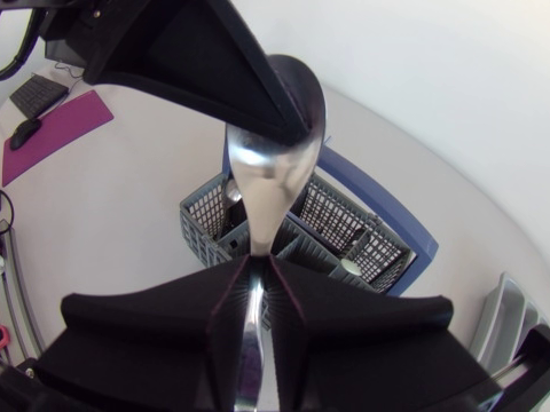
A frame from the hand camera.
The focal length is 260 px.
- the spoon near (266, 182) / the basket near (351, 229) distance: 235 millimeters
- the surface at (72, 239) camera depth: 330 millimeters
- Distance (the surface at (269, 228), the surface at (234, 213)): 205 millimeters
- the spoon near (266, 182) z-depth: 98 millimeters
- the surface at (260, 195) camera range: 99 millimeters
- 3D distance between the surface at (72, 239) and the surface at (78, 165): 187 millimeters
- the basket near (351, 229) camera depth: 309 millimeters
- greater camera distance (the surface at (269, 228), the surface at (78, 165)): the surface at (78, 165)
